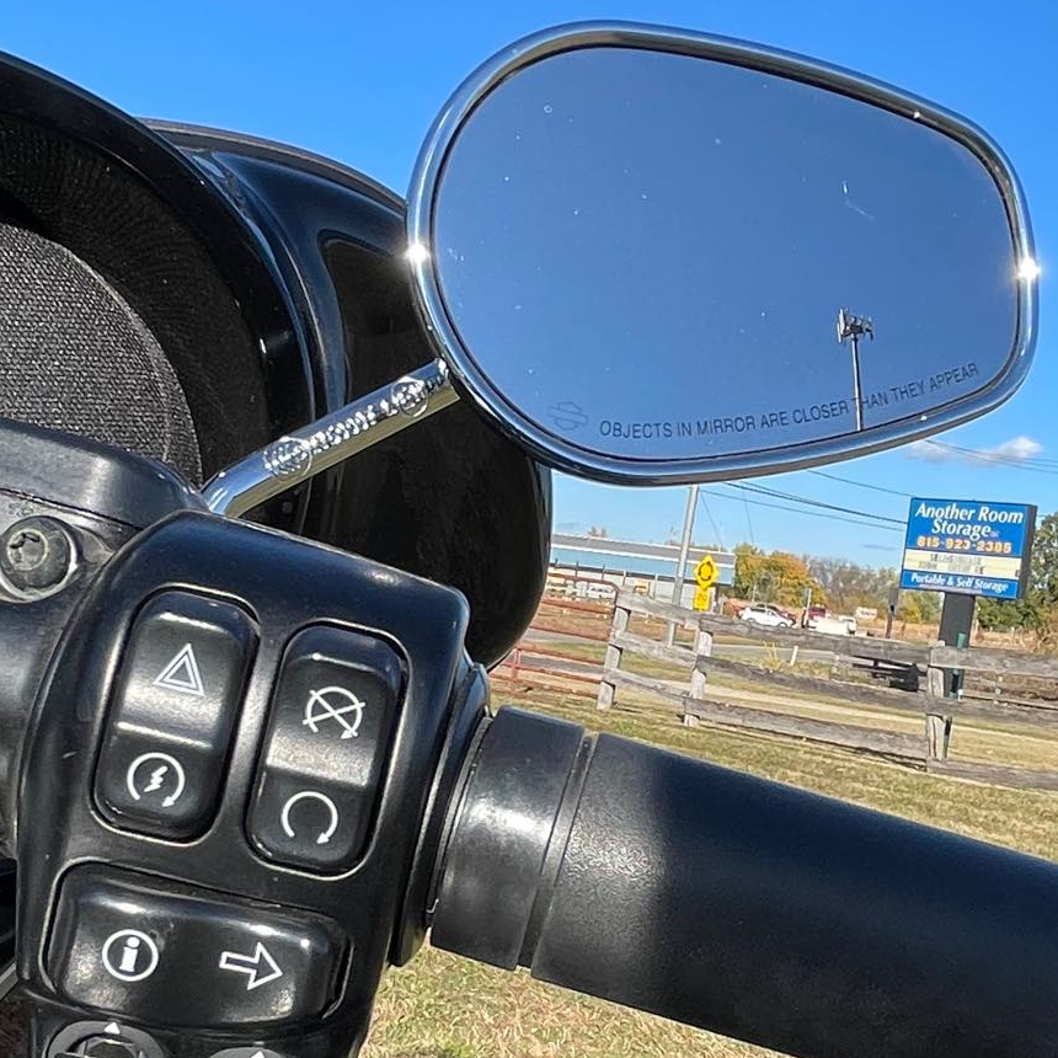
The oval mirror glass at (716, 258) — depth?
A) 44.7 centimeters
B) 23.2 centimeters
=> A) 44.7 centimeters
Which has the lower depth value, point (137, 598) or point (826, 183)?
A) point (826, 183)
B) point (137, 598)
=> B) point (137, 598)
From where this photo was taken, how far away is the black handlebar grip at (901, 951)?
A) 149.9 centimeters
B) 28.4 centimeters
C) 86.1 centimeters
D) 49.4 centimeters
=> B) 28.4 centimeters
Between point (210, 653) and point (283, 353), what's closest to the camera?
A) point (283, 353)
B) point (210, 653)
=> B) point (210, 653)
